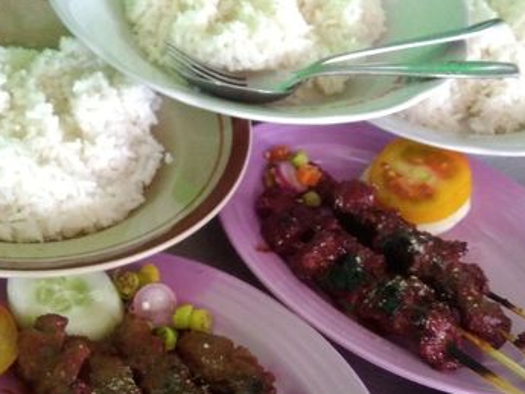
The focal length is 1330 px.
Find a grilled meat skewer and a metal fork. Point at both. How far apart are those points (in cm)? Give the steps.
Grilled meat skewer: at (384, 268), depth ~ 69.4 cm
Metal fork: at (338, 67), depth ~ 67.5 cm
Offset across the image ~ 10.5 cm
Depth offset = 69.4 - 67.5 = 1.9 cm
Total distance = sqrt(offset across the image**2 + depth offset**2) = sqrt(10.5**2 + 1.9**2) = 10.7 cm
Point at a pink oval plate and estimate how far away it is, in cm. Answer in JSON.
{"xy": [495, 245], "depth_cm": 72.8}
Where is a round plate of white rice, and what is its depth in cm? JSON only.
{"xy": [3, 134], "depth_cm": 65.9}
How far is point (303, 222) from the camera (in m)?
0.690
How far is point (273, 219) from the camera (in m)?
0.695
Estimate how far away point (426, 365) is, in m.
0.649
